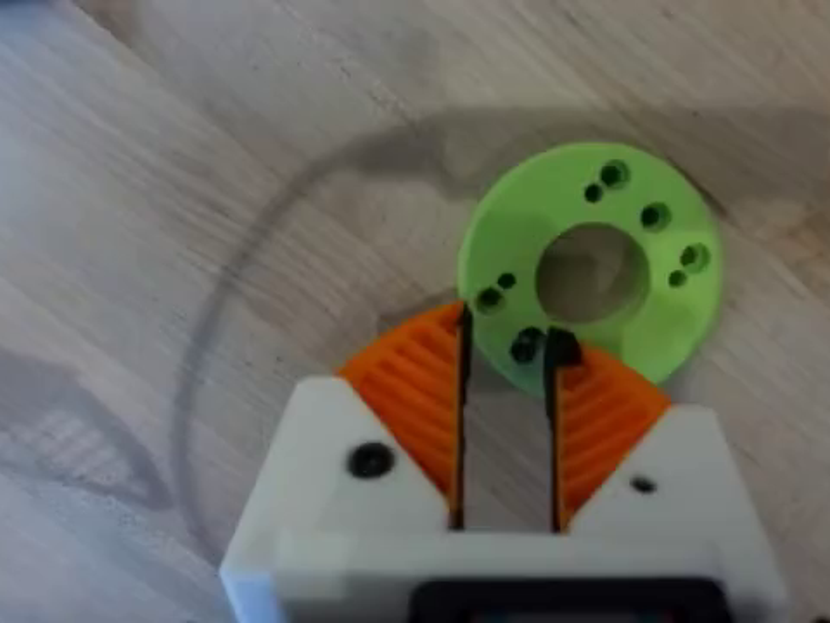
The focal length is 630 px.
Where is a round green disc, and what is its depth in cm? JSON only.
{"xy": [588, 184], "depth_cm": 20.1}
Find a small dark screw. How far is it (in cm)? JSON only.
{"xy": [370, 464], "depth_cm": 14.4}
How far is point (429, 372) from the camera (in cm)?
17.4
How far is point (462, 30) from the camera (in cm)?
20.9
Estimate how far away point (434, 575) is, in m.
0.108
